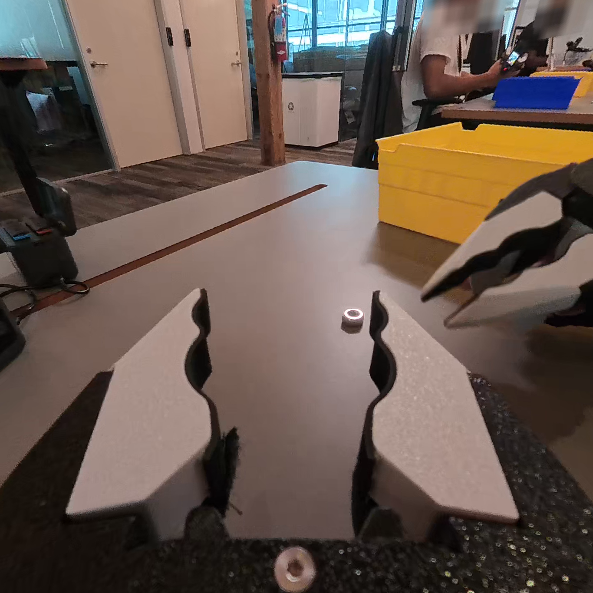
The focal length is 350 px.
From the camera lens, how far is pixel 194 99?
4.387 m

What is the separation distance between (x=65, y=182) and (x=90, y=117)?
28.70 inches

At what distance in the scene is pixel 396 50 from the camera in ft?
5.818

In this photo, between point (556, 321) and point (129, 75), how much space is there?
4.561 metres

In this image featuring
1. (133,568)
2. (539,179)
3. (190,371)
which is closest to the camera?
(133,568)

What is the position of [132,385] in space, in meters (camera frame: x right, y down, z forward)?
(-0.040, 0.022, 0.084)

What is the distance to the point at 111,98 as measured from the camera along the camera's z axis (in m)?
3.668

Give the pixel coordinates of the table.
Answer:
(280, 235)

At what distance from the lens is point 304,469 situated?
18.3 cm

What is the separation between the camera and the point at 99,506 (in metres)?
0.057

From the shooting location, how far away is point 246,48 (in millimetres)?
4888

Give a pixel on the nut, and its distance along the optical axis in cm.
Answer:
[353,316], 30.7 cm

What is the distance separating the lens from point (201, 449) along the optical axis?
6.8cm

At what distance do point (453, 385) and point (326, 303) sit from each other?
241mm

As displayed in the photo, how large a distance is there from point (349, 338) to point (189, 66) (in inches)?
192.00

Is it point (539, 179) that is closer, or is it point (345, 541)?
point (345, 541)

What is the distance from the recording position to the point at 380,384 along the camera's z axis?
0.105 metres

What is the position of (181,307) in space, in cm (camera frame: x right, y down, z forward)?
(-3.9, 0.5, 11.8)
